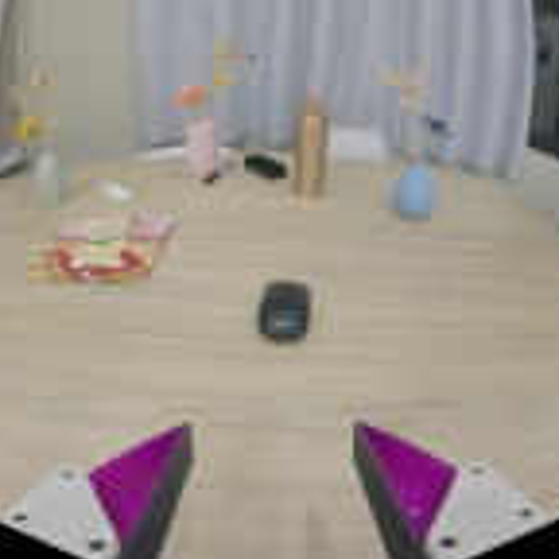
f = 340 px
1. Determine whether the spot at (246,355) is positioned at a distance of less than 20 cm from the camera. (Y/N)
N
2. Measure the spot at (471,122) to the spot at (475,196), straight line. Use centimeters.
around 66.1 cm
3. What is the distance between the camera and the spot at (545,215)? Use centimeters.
around 154.6 cm
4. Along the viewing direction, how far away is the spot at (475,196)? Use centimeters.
around 84.2 cm
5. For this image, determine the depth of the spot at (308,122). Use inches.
around 24.1 in
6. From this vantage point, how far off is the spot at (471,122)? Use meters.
around 1.212 m
